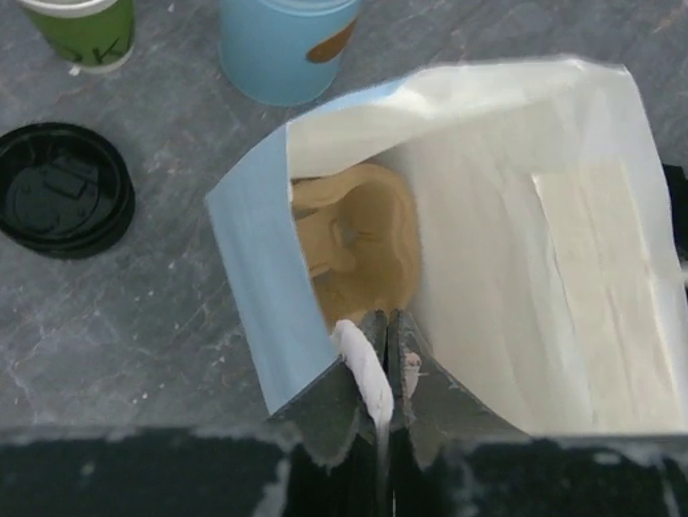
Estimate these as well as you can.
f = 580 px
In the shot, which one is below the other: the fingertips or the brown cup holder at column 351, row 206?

the fingertips

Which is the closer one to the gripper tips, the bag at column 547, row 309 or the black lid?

the bag

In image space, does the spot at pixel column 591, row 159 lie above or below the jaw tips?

above

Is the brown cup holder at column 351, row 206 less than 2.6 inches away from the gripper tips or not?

no

